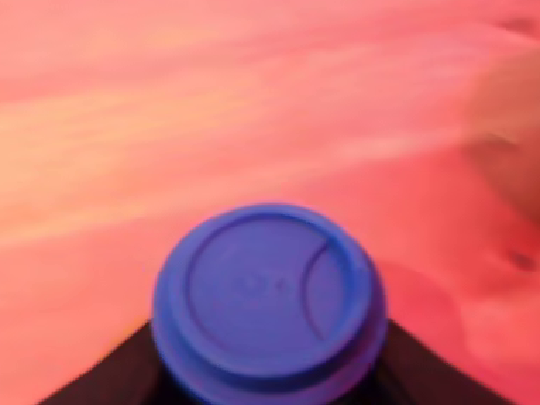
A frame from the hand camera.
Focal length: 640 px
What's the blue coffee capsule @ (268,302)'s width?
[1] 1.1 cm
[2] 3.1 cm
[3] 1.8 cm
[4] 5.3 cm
2

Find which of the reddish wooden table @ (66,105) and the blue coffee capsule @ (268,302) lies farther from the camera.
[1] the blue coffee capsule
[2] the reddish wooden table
2

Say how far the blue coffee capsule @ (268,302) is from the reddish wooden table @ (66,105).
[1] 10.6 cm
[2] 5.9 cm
1

